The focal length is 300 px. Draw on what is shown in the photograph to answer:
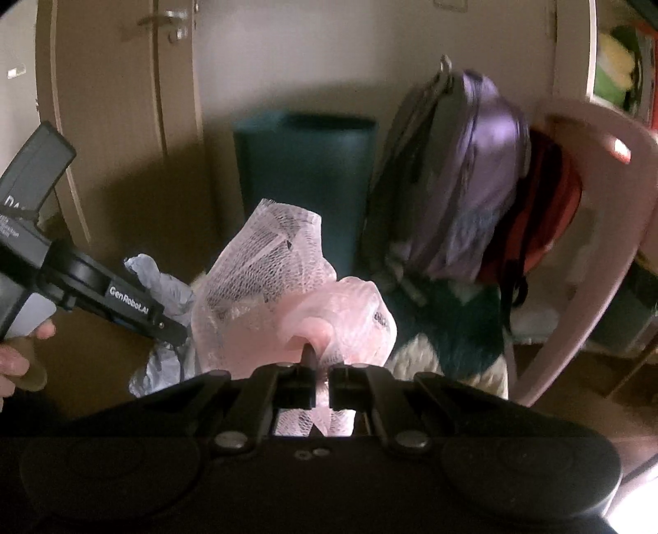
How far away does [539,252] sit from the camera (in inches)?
17.91

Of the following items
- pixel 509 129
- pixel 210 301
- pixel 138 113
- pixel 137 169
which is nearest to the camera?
pixel 210 301

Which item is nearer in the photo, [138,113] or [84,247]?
[138,113]

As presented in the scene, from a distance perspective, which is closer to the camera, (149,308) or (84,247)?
(149,308)

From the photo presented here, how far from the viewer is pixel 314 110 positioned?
73.3cm

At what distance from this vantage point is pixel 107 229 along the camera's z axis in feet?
3.224

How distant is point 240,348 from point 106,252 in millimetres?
1257

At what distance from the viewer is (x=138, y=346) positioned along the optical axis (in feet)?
2.891

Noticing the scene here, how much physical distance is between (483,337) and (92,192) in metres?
1.284

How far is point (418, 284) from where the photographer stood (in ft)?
1.811

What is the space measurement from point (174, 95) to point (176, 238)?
0.498m

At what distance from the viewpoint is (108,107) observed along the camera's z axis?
2.274ft

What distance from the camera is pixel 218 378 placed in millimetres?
87

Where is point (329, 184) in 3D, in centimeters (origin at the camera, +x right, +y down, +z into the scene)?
(1.1, -13.1, 41.0)

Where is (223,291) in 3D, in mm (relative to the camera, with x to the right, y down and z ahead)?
(-52, 6, 156)

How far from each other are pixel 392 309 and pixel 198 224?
0.736m

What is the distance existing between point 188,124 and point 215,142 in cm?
12.7

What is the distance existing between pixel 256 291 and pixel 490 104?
0.459m

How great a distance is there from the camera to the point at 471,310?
51.1 cm

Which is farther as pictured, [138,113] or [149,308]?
[138,113]

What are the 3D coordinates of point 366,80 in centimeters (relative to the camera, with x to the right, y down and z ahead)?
(11.2, -49.9, 64.6)

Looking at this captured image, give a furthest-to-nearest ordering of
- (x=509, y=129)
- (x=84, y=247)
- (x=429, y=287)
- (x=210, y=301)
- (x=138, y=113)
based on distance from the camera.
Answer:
(x=84, y=247) → (x=138, y=113) → (x=429, y=287) → (x=509, y=129) → (x=210, y=301)

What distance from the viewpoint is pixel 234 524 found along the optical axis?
33 millimetres
